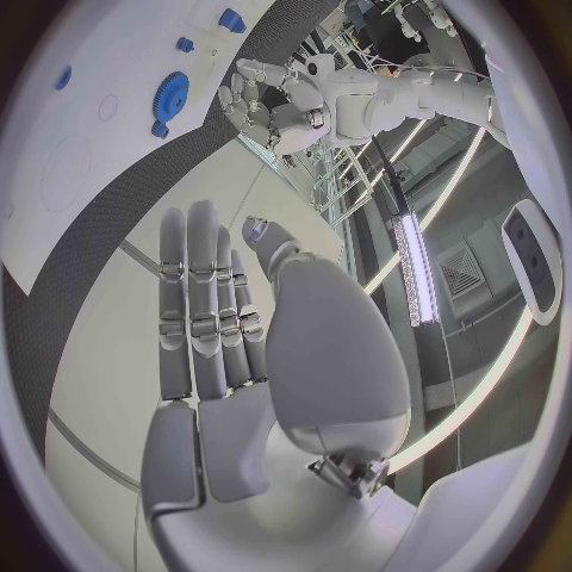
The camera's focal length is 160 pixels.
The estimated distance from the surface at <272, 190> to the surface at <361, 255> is 185.5 centimeters.
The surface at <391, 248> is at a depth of 202.3 centimeters.
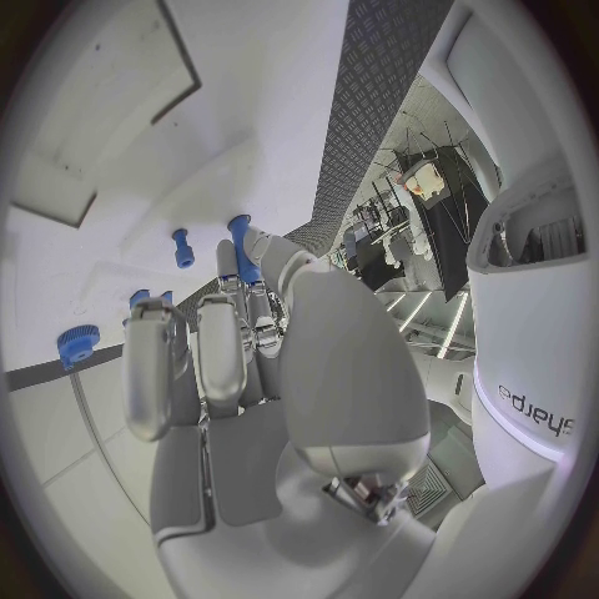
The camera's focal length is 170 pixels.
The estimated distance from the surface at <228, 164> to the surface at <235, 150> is 0.8 centimeters.
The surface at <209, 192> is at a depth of 8.7 centimeters.
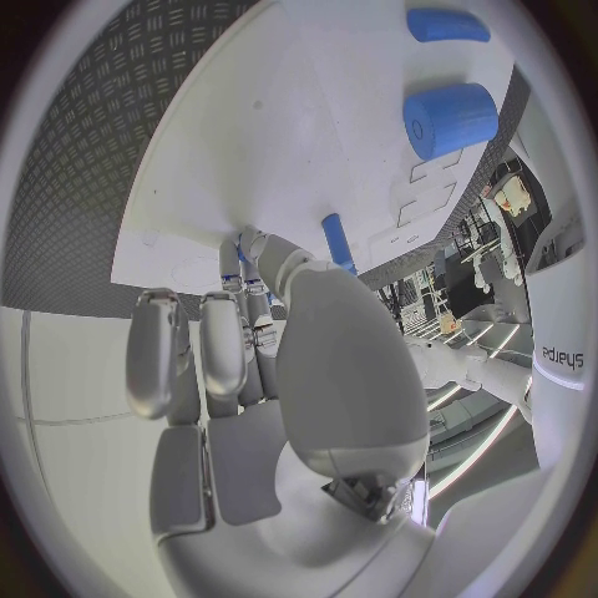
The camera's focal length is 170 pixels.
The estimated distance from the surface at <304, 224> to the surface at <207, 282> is 13.4 centimeters.
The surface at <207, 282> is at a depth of 19.8 centimeters.
